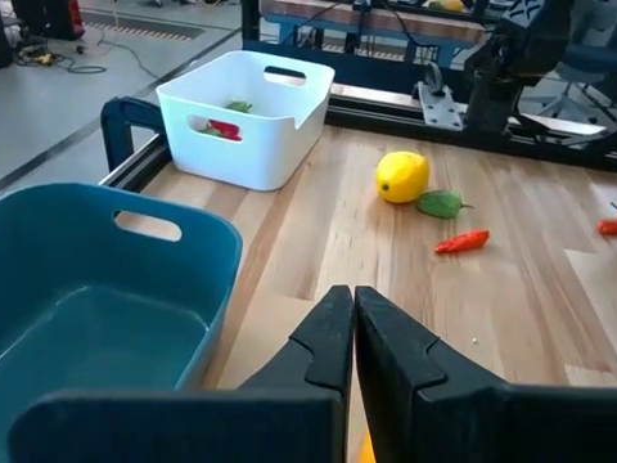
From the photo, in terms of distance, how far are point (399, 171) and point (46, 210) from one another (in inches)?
11.48

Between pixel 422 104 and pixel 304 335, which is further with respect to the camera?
pixel 422 104

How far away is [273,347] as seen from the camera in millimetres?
271

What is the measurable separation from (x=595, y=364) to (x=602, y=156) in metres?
0.364

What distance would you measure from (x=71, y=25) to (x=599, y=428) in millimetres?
4332

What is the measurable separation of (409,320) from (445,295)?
0.260m

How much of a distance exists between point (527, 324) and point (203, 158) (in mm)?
320

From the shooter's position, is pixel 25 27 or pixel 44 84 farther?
pixel 25 27

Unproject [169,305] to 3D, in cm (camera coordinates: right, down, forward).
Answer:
(-9.4, 5.0, 28.3)

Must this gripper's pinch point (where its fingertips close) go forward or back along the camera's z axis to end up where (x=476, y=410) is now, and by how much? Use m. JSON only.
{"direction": "back", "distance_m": 0.066}

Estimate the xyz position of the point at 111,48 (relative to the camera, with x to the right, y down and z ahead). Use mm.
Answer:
(-1688, -1569, 3591)

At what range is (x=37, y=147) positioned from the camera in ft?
7.228

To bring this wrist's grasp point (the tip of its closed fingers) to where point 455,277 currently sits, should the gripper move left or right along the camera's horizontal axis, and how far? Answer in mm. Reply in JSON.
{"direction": "right", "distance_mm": 110}

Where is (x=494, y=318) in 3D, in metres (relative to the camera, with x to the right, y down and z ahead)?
(0.140, 0.065, 0.310)

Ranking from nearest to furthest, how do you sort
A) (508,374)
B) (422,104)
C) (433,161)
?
(508,374) → (433,161) → (422,104)

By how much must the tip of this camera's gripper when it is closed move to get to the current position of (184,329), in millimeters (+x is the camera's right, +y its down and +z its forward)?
(-93, 44, 163)

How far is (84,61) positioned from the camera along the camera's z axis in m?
3.288

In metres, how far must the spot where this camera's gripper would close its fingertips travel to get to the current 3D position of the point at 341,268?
0.231

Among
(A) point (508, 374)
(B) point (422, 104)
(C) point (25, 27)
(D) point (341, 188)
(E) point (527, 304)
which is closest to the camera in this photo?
(A) point (508, 374)

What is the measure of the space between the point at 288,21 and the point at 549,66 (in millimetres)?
1171

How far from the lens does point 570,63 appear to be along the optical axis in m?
2.805

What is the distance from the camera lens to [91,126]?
2.434 meters

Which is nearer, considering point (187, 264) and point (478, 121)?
point (187, 264)

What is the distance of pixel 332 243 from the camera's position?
0.365 metres

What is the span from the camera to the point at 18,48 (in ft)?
10.575

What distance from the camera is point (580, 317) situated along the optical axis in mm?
318

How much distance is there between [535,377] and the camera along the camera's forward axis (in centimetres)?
26.9
